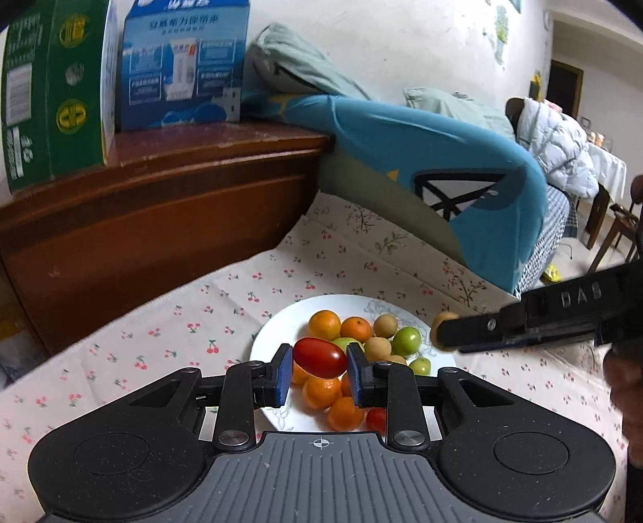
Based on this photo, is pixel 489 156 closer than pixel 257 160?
Yes

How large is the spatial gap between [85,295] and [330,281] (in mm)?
318

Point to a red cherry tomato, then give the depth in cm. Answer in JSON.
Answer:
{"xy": [320, 357], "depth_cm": 13.8}

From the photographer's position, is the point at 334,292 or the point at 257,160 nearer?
the point at 257,160

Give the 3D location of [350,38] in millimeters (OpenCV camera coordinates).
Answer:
(89, -758, 724)

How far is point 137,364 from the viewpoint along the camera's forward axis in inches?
9.55

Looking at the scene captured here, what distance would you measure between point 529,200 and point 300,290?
0.288 m

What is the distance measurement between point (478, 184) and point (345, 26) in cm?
80.3

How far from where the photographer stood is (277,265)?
407 millimetres

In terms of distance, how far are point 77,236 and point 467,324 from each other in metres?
0.362

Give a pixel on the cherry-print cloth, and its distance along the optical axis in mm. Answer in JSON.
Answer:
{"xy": [193, 322], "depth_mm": 302}

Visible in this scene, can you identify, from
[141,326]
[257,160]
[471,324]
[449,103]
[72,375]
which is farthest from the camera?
[449,103]

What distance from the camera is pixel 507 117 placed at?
1.463 meters

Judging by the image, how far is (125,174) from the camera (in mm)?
238

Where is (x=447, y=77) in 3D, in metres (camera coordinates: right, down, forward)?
(0.585, -0.935, 1.081)

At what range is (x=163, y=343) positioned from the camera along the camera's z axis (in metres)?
0.271

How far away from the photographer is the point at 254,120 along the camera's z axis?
49.3 cm

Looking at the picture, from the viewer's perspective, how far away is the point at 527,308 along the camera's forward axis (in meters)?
0.120

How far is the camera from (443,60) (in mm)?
1013
